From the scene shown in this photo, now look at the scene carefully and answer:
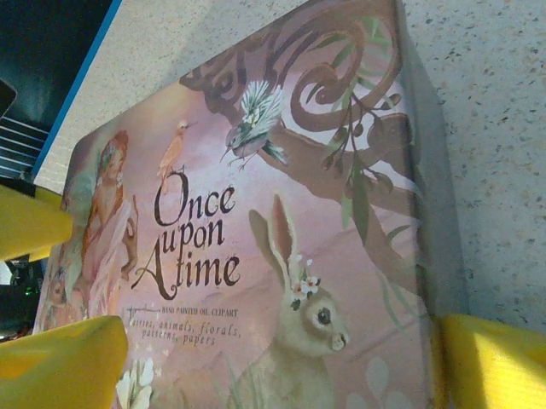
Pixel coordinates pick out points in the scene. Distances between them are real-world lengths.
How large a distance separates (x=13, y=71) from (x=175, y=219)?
61.1 cm

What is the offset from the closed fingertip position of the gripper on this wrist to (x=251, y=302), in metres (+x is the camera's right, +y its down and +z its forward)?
(-0.009, -0.004, 0.016)

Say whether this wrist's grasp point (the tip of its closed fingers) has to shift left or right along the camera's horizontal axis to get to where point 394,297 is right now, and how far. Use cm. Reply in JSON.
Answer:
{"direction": "right", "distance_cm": 2.8}

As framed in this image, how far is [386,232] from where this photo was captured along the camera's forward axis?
8.7cm

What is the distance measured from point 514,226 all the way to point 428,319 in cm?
9.7

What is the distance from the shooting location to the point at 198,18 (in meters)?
0.355

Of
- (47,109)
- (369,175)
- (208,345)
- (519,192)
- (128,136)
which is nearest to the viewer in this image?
(369,175)

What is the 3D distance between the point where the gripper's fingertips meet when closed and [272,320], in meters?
0.009

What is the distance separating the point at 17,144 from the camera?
606mm

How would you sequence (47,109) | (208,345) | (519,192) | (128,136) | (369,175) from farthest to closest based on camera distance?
(47,109), (128,136), (519,192), (208,345), (369,175)

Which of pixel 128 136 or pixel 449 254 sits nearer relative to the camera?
pixel 449 254

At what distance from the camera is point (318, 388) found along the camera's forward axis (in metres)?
0.088

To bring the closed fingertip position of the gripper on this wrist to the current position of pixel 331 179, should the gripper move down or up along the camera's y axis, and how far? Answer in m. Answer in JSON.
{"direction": "up", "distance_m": 0.043}

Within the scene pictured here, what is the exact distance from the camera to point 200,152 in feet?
0.468

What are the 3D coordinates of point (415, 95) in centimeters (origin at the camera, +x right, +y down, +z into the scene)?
(4.4, -3.5, 10.3)

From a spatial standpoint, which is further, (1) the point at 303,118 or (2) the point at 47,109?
(2) the point at 47,109

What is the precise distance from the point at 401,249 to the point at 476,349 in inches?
1.07

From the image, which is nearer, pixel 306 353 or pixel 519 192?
pixel 306 353

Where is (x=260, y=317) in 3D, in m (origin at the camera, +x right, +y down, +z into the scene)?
(-0.004, 0.034, 0.105)

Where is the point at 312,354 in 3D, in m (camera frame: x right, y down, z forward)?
(0.011, 0.040, 0.092)

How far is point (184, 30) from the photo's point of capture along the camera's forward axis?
1.206 ft

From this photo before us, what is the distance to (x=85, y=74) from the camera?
1.875 feet

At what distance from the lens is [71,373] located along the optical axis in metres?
0.071

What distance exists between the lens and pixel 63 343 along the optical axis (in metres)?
0.074

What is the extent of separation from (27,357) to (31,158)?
0.703m

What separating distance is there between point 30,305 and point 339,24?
48.8cm

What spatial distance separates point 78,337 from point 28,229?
11.1 cm
